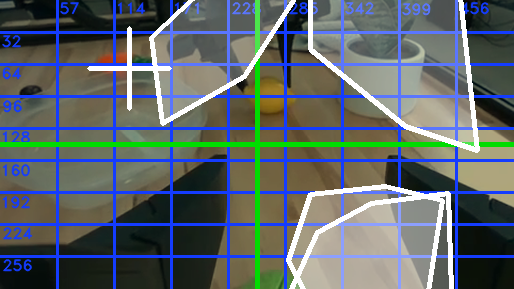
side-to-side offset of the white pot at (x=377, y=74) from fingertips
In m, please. right by 0.093 metres
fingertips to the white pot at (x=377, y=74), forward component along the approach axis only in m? 0.281 metres
